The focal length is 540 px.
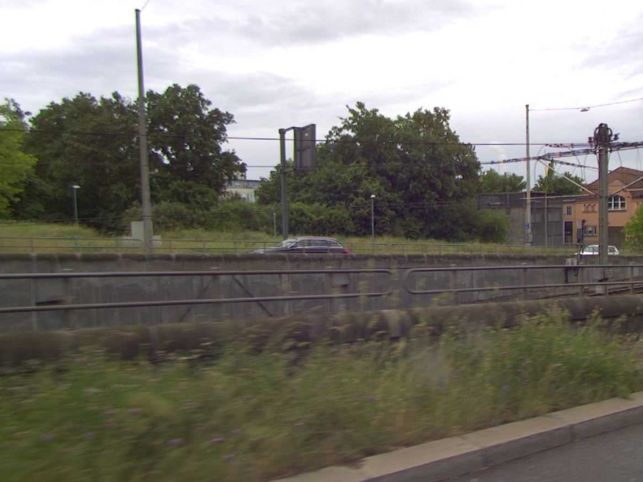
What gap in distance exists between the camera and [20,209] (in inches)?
1679

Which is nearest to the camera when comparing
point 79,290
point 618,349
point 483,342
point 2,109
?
point 483,342

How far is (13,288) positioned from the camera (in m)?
16.0

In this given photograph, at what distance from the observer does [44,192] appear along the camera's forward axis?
148 feet

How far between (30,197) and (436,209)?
36.6 metres

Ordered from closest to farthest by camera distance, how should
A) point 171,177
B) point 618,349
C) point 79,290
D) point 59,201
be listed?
1. point 618,349
2. point 79,290
3. point 171,177
4. point 59,201

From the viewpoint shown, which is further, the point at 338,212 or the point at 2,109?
the point at 338,212

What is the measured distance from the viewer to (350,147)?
57608 millimetres

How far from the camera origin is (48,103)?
53.9 meters

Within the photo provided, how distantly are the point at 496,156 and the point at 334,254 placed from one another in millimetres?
7778

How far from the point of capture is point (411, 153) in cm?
5360

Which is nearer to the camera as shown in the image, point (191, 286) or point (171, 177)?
point (191, 286)

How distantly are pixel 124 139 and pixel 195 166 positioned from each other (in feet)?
19.3

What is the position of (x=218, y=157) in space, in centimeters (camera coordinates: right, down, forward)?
(-896, -712, 4922)

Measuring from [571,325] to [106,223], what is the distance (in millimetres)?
44899

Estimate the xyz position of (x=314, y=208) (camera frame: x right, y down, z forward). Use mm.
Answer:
(-473, -2825, 48994)

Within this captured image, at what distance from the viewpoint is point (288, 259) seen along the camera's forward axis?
2036 centimetres

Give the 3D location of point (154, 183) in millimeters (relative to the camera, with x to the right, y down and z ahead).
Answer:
(-12969, -4348, 44579)

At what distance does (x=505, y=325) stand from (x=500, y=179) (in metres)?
74.9

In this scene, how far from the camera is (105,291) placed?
17209 mm

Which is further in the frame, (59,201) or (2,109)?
(59,201)

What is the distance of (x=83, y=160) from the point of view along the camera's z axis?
48.5m

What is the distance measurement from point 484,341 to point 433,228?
51420 millimetres
